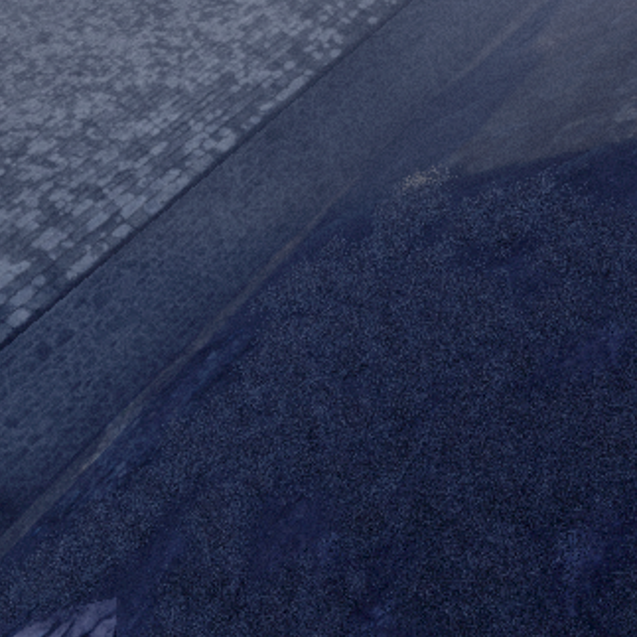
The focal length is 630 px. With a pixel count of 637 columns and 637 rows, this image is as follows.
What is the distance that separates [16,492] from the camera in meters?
15.3

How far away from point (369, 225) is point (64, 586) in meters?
10.3

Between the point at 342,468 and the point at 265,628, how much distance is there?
249cm

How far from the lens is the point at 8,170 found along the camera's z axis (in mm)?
17655

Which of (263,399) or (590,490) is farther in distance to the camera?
(263,399)

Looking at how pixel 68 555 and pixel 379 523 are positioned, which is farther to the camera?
pixel 68 555

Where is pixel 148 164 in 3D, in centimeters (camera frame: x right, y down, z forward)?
(-406, -373, 1778)

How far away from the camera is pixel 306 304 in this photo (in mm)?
13808

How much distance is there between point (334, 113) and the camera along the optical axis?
66.2 feet

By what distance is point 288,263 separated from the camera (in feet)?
58.2

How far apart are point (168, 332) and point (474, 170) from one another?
28.5ft

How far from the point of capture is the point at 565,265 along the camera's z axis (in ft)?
30.4

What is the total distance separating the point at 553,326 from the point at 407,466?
280 centimetres

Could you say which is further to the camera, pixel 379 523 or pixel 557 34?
pixel 557 34

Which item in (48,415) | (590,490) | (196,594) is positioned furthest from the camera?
(48,415)

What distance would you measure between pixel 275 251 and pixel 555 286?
1108cm

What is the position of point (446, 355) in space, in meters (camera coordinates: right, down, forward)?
(1.99, 0.60, 9.45)

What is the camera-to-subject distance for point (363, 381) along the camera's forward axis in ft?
32.9

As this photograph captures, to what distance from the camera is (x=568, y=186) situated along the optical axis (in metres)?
11.8

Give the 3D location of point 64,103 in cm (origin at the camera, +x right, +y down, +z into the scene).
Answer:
(-632, -538, 1888)

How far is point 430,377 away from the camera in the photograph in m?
9.26

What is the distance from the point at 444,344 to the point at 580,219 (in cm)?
310

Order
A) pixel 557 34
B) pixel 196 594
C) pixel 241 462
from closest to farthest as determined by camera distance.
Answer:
pixel 196 594, pixel 241 462, pixel 557 34
